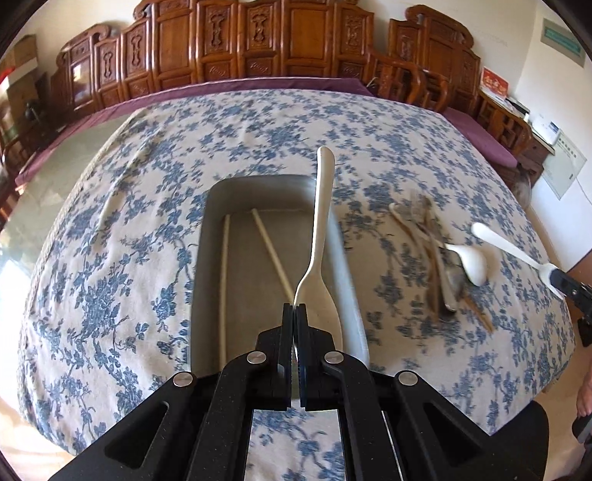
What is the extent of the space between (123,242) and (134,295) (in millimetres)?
81

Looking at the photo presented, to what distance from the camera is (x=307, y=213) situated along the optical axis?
28.1cm

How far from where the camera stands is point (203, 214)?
0.670 ft

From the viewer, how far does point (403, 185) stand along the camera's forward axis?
0.339 meters

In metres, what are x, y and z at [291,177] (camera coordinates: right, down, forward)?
(-0.005, -0.068, 0.247)

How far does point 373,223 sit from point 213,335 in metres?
0.223

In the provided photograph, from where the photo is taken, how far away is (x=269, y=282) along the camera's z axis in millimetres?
229

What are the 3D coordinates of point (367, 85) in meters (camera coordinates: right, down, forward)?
(0.354, -0.770, 0.951)

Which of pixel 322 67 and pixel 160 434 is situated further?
pixel 322 67

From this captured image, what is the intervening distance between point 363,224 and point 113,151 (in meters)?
0.523

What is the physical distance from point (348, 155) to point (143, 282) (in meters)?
0.352

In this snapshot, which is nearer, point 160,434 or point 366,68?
point 160,434

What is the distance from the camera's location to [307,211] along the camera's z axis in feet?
0.922

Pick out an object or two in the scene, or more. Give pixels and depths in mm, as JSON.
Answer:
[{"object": "white plastic utensil", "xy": [321, 221], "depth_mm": 146}, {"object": "white soup spoon", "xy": [474, 262], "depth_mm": 236}, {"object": "blue-flowered cloth", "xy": [115, 237], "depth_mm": 249}, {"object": "grey metal tray", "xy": [214, 194], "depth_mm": 232}]

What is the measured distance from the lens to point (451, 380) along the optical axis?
17.2cm

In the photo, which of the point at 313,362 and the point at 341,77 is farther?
the point at 341,77

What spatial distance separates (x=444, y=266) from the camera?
0.245 meters

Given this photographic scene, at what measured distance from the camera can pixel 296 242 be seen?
0.258m
